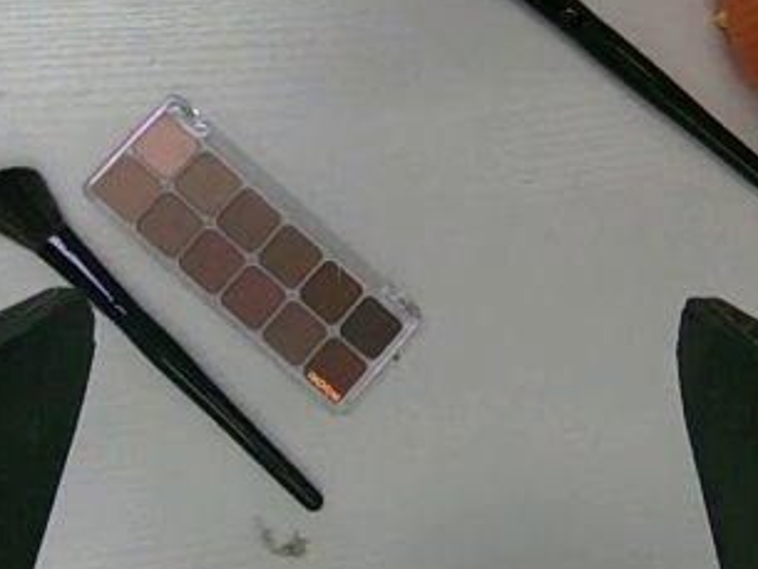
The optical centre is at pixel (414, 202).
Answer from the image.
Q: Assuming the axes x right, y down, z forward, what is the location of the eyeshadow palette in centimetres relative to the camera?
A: (-6.2, 1.8, 37.1)
